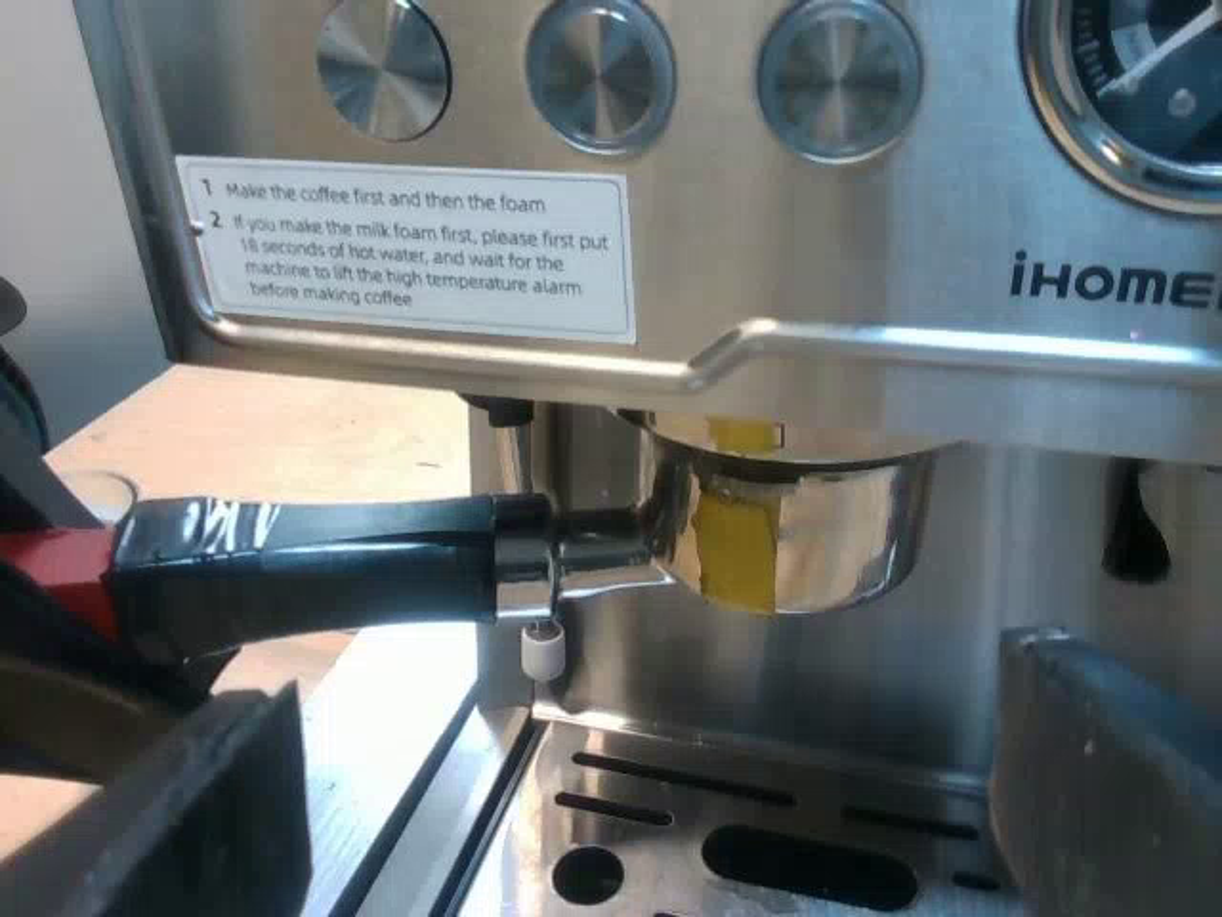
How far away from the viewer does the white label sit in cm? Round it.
about 17 cm
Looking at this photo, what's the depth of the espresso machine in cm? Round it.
about 16 cm
